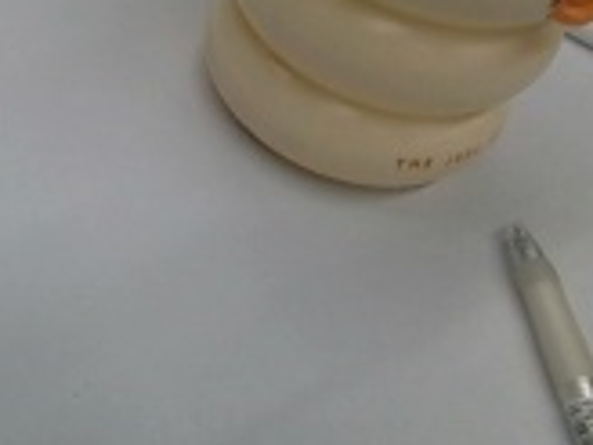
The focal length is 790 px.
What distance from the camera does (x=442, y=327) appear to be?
0.230m

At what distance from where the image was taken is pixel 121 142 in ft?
0.762

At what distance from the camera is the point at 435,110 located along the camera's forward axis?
0.218 metres

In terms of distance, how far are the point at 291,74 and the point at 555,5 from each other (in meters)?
0.070

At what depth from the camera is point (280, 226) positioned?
0.233 meters

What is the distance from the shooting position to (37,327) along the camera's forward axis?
18.8cm

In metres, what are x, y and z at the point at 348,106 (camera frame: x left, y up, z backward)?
(-0.014, 0.033, -0.222)

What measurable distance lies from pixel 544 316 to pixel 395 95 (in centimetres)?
7.8

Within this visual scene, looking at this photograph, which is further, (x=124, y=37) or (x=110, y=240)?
(x=124, y=37)

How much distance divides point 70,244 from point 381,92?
0.093 metres

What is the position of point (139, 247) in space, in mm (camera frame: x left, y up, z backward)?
(43, -7, -213)

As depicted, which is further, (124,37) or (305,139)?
(124,37)

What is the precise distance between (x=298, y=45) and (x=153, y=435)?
0.108 m

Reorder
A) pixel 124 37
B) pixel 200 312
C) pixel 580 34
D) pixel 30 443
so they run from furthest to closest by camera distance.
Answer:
pixel 580 34
pixel 124 37
pixel 200 312
pixel 30 443

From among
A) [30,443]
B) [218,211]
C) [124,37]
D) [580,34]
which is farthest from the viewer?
[580,34]

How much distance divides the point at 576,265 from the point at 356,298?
0.079m

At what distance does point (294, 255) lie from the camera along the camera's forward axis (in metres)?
0.228

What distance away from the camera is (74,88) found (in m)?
0.240

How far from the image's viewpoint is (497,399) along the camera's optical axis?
0.221 meters

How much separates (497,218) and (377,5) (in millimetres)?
94

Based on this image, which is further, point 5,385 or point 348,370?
point 348,370

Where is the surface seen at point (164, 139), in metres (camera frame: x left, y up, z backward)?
(0.041, 0.026, -0.239)

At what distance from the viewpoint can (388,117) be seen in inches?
8.79
